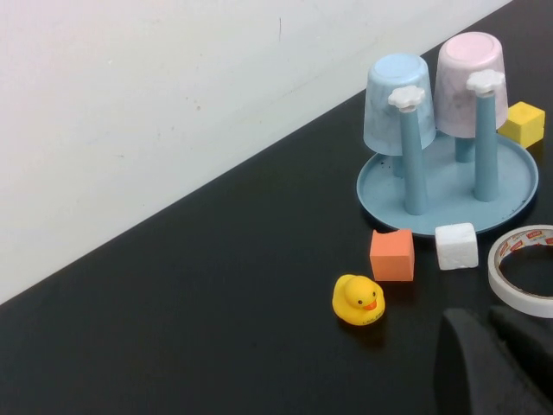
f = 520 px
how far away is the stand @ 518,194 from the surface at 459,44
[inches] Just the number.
7.0

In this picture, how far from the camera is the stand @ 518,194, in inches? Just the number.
23.2

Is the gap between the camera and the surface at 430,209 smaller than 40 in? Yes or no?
Yes

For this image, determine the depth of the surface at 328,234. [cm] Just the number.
61.8

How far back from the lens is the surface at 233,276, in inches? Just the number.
23.6

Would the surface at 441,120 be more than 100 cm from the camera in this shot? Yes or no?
No

